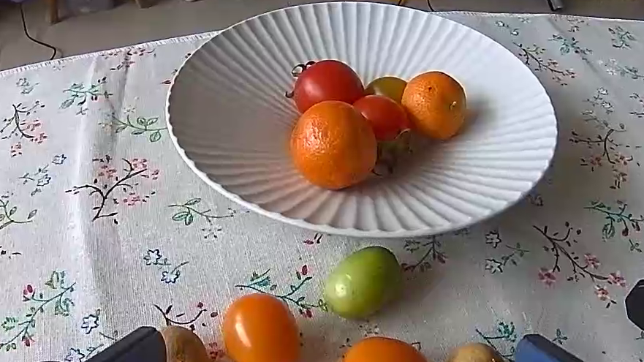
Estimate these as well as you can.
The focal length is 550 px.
A pointer held at the orange tomato seen at [260, 336] should indicate the green fruit seen at [362, 282]. Which way in the image does it aim horizontally, right or left?
Right
Panning a tight window horizontally from the green fruit seen at [362, 282] toward the orange tomato seen at [260, 336]: is that a pan to the right or left?
Left
If the robot turns its camera a little to the left, does the brown fruit seen at [183, 359] move toward the middle of the view?
Yes
Which way should the brown fruit seen at [183, 359] slide to reach the farther side edge of the photo, left or right?
Right
